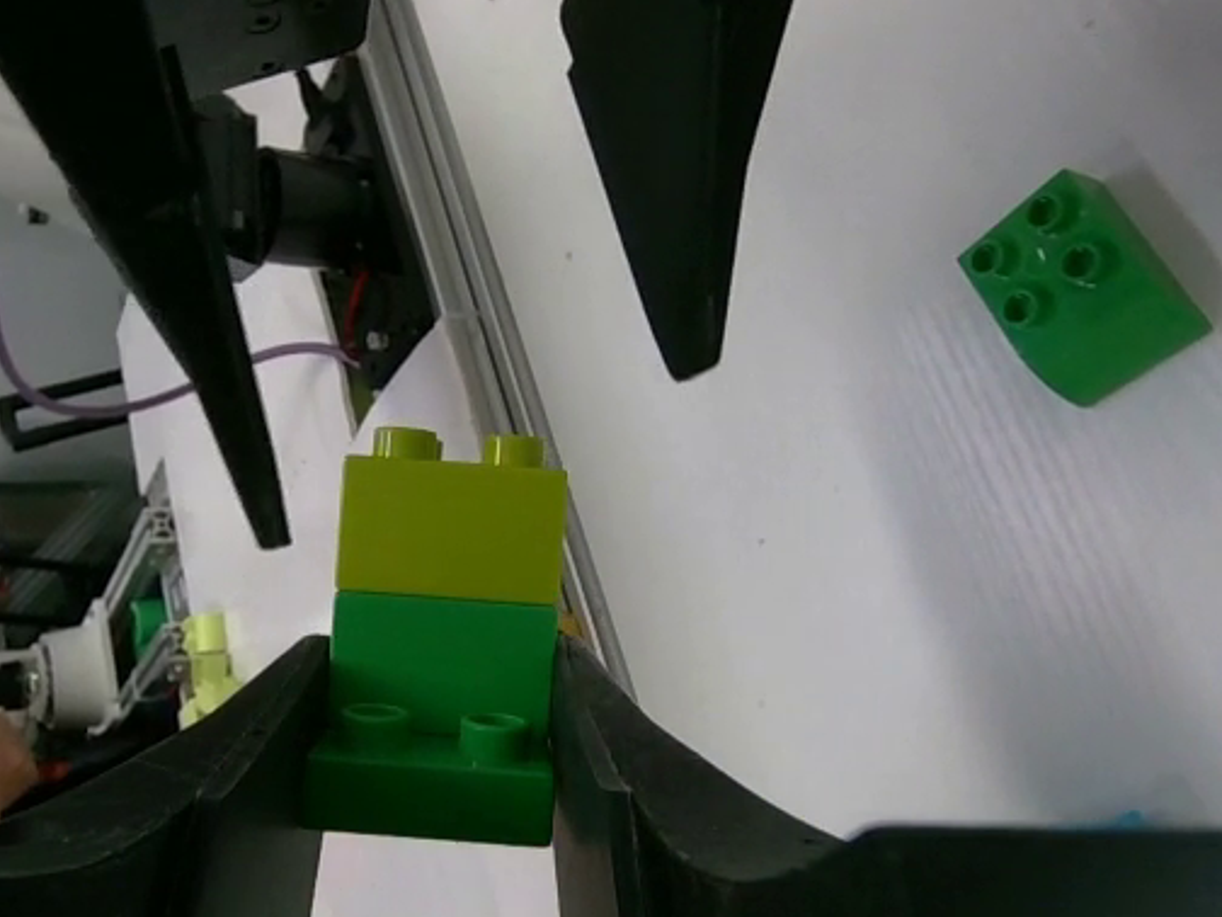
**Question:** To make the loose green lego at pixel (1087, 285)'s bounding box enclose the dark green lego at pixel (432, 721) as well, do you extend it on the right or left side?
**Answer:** Left.

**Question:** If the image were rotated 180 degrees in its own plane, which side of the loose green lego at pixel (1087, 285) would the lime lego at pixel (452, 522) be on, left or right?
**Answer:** Right.

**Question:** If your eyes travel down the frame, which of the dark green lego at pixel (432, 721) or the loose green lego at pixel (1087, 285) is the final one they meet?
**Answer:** The dark green lego.

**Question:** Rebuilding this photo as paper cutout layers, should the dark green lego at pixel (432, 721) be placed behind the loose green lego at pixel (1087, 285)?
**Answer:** No.

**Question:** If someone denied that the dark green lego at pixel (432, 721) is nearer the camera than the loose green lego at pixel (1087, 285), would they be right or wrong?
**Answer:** Wrong.

